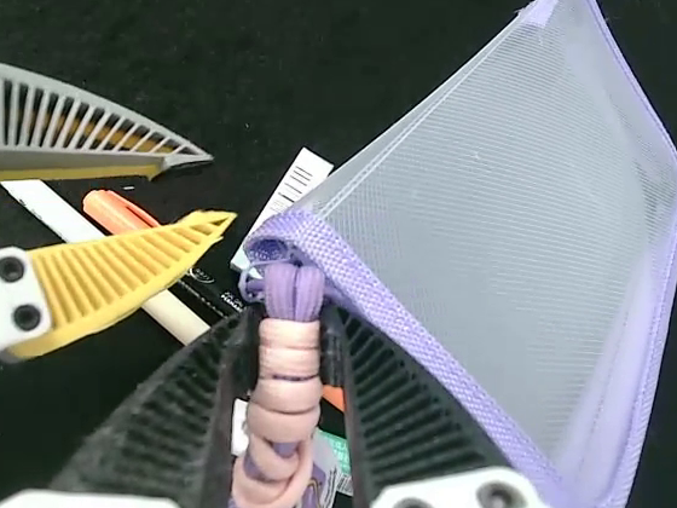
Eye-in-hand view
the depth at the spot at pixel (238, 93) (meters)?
Around 0.269 m
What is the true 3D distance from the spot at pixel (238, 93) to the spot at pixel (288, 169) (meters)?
Around 0.047 m
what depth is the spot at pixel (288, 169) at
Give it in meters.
Around 0.260 m
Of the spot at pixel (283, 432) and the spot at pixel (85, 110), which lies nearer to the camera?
The spot at pixel (283, 432)
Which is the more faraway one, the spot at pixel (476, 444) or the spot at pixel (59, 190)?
The spot at pixel (59, 190)
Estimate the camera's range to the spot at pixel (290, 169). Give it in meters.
Around 0.253 m
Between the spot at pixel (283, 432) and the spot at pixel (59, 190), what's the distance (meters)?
Around 0.183 m
